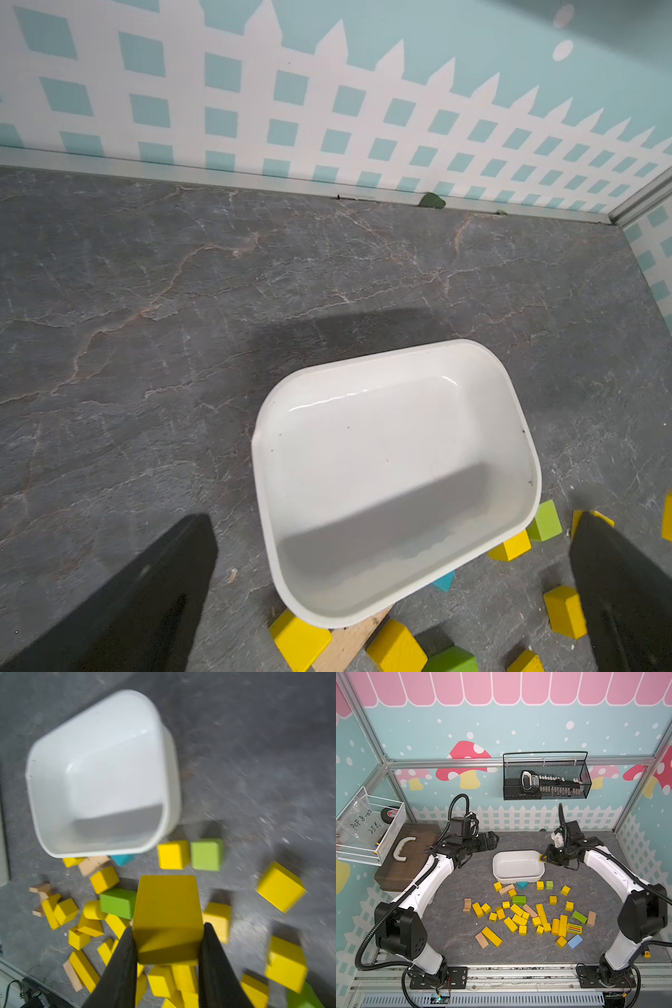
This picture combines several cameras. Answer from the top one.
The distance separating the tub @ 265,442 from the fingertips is 19.9 cm.
